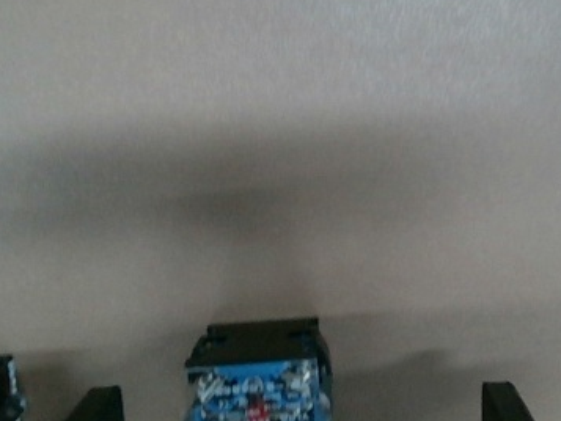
does the point at (481, 143) exceed 20 inches in distance from the camera
No.
Please report the distance between the lens and the point at (316, 294).
6.9 inches.
Find the depth of the point at (406, 101).
6.3 inches.
depth of the point at (497, 230)
6.5 inches.
How far from the point at (388, 264) is the point at (481, 143)?
1.7 inches.
What's the range from the camera to the point at (362, 22)?
6.2 inches.
How far back from the lens is the point at (315, 36)?
6.3 inches.
please estimate depth for the point at (388, 264)
6.7 inches.
